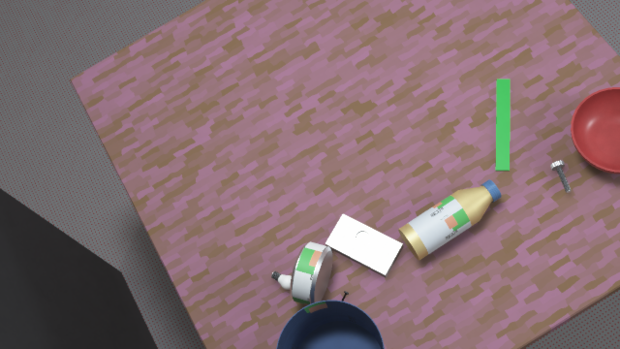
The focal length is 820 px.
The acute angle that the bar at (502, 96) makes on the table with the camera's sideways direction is 85 degrees.
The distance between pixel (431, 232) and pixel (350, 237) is 4.8 in.
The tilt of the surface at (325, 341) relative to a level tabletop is 0 degrees.
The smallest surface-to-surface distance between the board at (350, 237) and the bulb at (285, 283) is 2.6 in.
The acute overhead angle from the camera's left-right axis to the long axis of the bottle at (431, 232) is 31 degrees.
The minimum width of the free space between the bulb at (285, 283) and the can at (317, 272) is 0.4 in.
